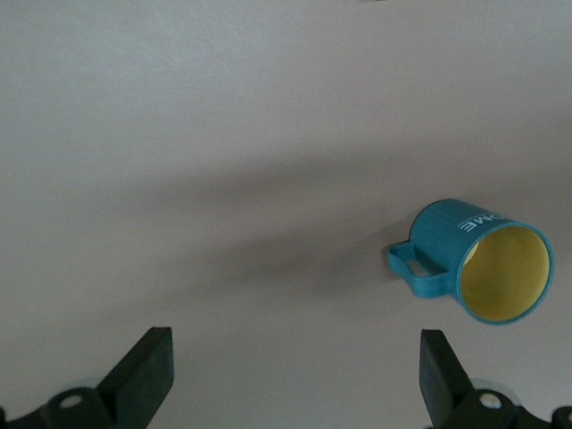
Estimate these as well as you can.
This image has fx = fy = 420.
- Which is larger in real life: the handle or the cup?
1: the cup
2: the handle
- 1
- Assuming the camera doesn't move, which way should the handle be pushed sideways so it sits in the horizontal centre of the image?
1: left
2: right
- 1
- Which side of the image should the cup move toward to become horizontally centred?
1: left
2: right
- 1
